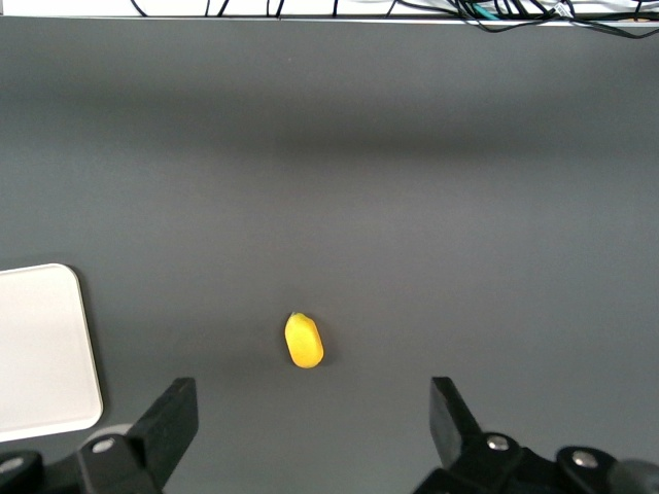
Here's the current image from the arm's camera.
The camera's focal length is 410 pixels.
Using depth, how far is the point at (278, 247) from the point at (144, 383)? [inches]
11.7
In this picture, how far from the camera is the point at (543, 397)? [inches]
25.0
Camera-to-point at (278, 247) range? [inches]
23.6
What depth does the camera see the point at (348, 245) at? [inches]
23.6
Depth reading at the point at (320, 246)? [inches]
23.6
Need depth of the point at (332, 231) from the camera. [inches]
23.4
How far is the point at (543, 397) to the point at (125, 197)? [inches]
27.4
